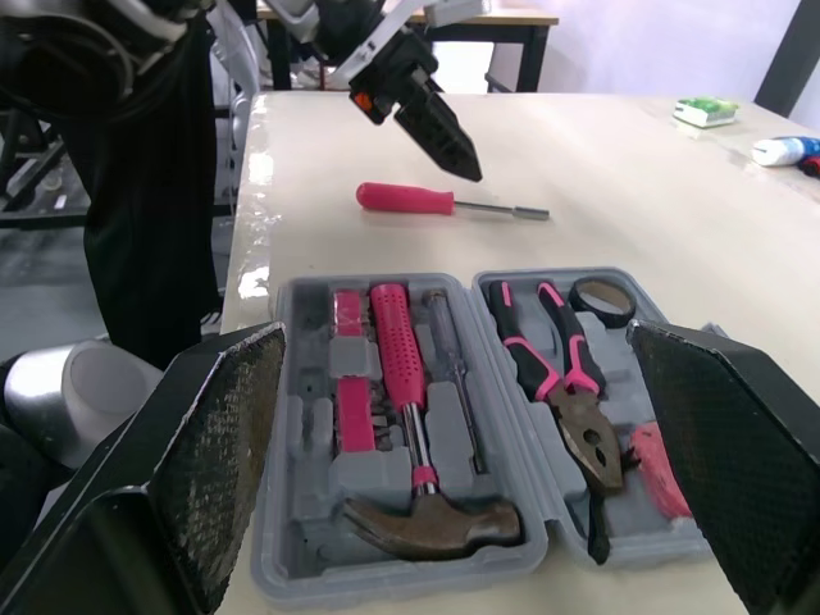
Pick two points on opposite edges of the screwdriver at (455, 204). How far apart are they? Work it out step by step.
Real size ≈ 17.0 cm
Edges: (356, 194), (549, 214)
Apparent size = sqrt((549 - 356)^2 + (214 - 194)^2) = 194 px
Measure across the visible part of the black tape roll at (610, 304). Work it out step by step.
Real size ≈ 4.2 cm
Edges: (574, 285), (632, 316)
Apparent size = sqrt((632 - 574)^2 + (316 - 285)^2) = 66 px
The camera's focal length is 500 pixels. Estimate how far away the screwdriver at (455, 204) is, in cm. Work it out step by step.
Distance = focal length * real size / apparent size = 500 * 17.0 / 194 = 43.8 cm
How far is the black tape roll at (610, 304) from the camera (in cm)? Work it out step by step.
Distance = focal length * real size / apparent size = 500 * 4.2 / 66 = 31.8 cm
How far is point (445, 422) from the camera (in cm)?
25.4
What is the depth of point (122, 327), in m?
0.903
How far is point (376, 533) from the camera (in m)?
0.211
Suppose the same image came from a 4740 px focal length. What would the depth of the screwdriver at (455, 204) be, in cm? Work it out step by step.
Distance = focal length * real size / apparent size = 4740 * 17.0 / 194 = 415.4 cm
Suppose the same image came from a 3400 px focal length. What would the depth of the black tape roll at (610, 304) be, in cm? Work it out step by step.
Distance = focal length * real size / apparent size = 3400 * 4.2 / 66 = 216.4 cm
